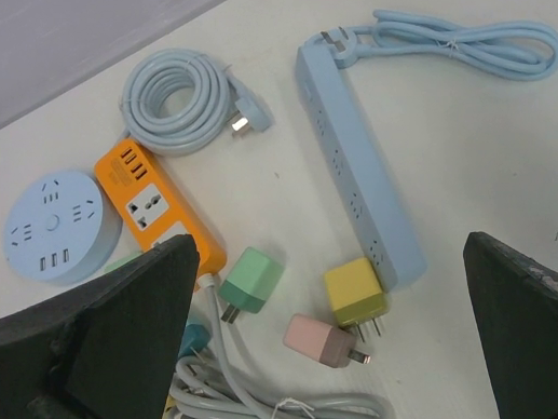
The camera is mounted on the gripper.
Moving leftward in the image from the teal plug @ column 250, row 282, is the gripper heading away from or toward the yellow plug @ column 358, row 303?
Options: away from | toward
Answer:
away from
In this frame rotated by 180 degrees, is the teal plug @ column 250, row 282 to the right or left of the yellow plug @ column 358, row 303?
Options: right | left
Answer:
right
